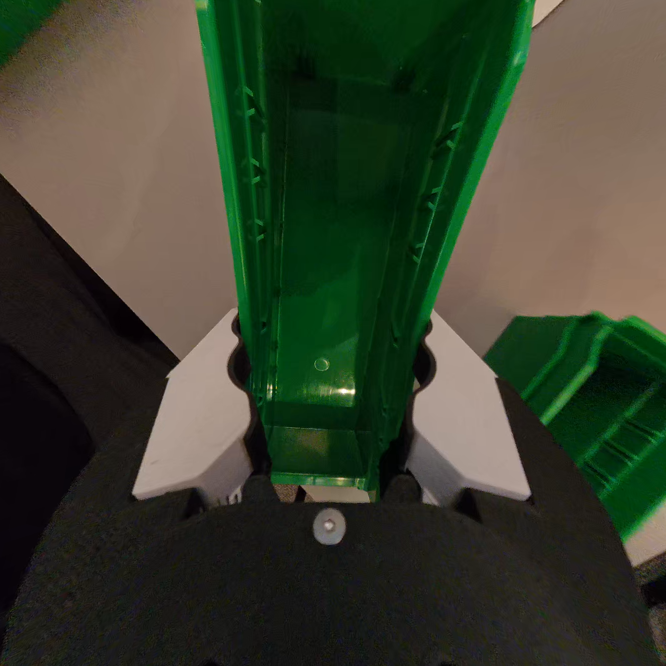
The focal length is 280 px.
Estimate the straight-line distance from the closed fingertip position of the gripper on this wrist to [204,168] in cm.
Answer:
25.0

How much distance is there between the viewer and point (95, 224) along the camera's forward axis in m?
0.312

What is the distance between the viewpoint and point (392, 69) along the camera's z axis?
0.145 meters

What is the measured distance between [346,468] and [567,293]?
0.282 metres

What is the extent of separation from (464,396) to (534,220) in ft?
0.936

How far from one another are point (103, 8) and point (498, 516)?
1.586ft

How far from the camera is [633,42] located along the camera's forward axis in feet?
0.800

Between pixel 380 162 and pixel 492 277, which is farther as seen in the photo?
pixel 492 277

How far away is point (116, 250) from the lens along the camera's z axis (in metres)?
0.316

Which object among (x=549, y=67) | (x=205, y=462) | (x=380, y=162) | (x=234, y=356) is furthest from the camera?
(x=549, y=67)

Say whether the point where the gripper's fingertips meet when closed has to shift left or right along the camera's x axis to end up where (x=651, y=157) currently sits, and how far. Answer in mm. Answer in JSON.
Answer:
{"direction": "right", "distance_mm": 295}

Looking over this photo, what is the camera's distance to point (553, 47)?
0.249 meters

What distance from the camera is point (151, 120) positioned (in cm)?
28.7

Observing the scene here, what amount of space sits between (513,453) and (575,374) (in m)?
0.158

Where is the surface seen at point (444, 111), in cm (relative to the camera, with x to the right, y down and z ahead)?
(5.0, -9.8, 12.4)

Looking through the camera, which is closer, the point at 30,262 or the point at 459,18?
the point at 459,18

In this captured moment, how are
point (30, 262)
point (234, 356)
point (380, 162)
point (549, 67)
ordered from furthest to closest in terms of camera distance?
point (30, 262) > point (549, 67) > point (380, 162) > point (234, 356)

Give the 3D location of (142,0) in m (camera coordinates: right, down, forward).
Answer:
(-0.182, -0.317, 0.267)

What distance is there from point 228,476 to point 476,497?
2.17 inches

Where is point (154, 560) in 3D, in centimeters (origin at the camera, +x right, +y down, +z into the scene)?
(-2.9, 3.7, 4.5)

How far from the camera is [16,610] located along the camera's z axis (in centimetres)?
4.3

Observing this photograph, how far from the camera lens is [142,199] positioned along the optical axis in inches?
11.93

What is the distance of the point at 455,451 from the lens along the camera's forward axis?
0.066 meters

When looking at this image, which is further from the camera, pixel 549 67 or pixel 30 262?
pixel 30 262

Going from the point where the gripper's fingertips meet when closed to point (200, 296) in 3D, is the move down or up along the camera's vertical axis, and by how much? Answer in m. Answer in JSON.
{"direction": "up", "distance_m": 0.027}

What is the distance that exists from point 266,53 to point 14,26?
0.356 metres

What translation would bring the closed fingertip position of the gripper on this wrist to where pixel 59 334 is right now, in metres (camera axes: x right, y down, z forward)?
(-0.340, 0.017, 0.194)
